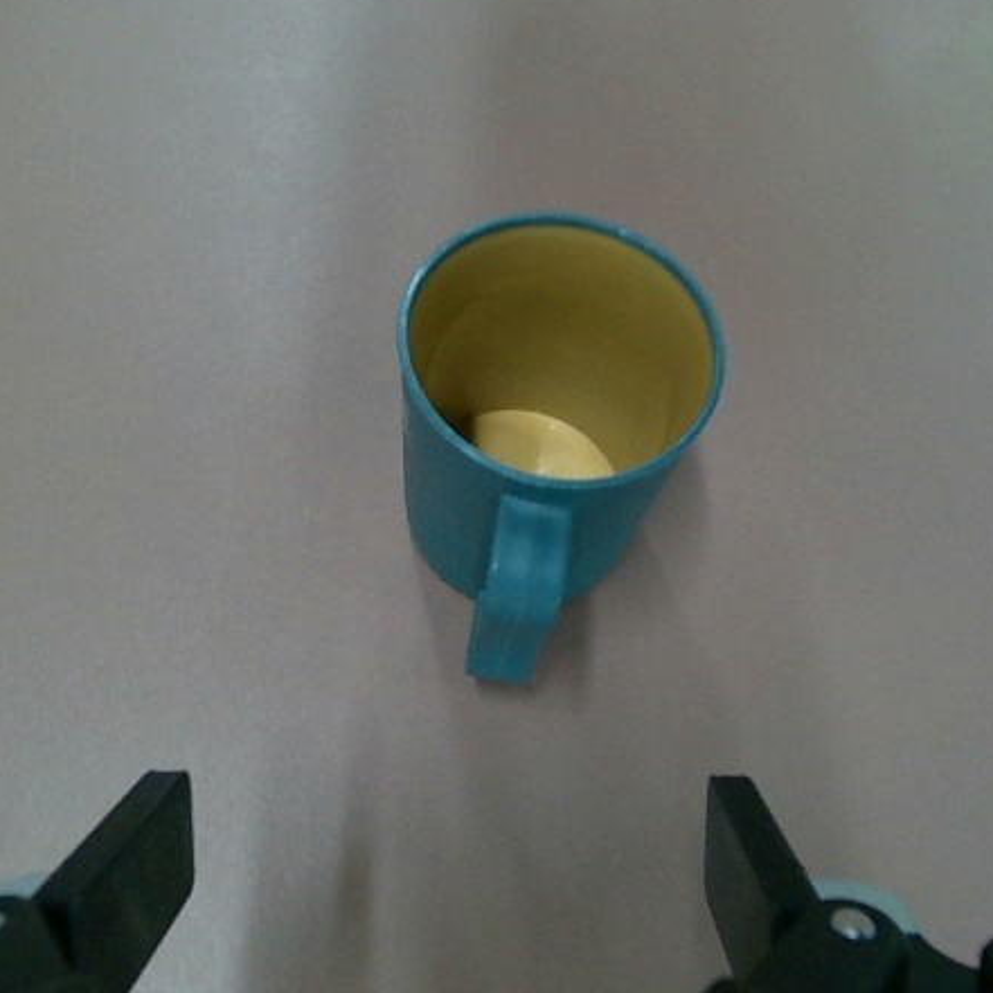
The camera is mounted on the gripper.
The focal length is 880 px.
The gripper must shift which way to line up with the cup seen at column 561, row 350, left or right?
Right
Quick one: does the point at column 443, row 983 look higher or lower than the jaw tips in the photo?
Lower
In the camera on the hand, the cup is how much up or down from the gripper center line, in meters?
Up by 0.087 meters
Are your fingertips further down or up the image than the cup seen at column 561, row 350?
Down
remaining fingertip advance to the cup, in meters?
Roughly 0.114 meters
